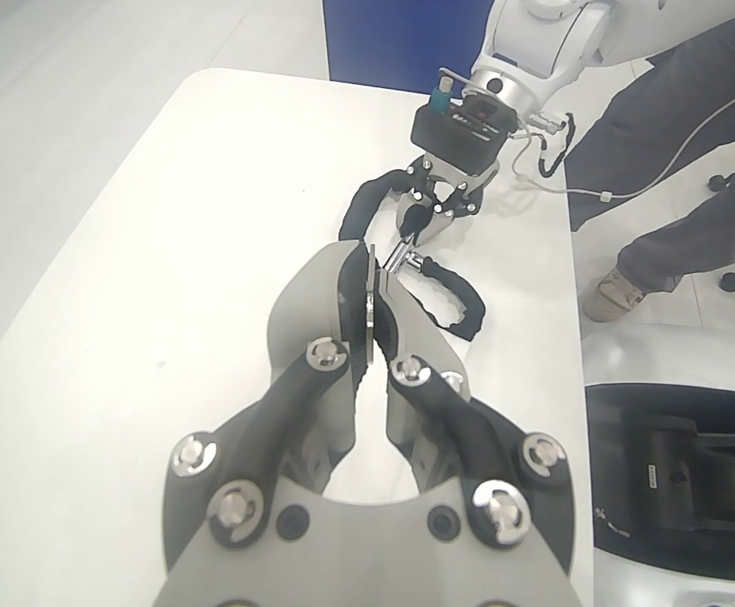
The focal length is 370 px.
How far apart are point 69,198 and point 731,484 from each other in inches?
77.29

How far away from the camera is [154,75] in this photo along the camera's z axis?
59.58 inches

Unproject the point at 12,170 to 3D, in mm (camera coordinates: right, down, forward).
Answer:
(-1355, -499, 1302)

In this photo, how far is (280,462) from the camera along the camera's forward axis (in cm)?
7.2

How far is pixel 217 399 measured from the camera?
1.168ft

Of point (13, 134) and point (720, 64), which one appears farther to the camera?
point (13, 134)

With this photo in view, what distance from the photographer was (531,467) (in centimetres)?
7.1

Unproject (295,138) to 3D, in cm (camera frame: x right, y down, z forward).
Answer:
(-10.3, -23.5, 50.5)

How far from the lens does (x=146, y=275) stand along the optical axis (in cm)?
41.0

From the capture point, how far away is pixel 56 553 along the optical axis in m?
0.300

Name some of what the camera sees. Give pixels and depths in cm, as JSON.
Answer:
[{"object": "key", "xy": [371, 314], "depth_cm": 11.9}]

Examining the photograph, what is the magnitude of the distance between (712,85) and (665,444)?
652 millimetres

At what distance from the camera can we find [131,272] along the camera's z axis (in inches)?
16.17

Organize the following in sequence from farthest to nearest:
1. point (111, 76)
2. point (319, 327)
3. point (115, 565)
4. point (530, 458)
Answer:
point (111, 76) → point (115, 565) → point (319, 327) → point (530, 458)

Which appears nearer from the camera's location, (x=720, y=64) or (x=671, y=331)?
(x=720, y=64)

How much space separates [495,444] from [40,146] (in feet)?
6.372

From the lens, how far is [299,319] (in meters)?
0.110
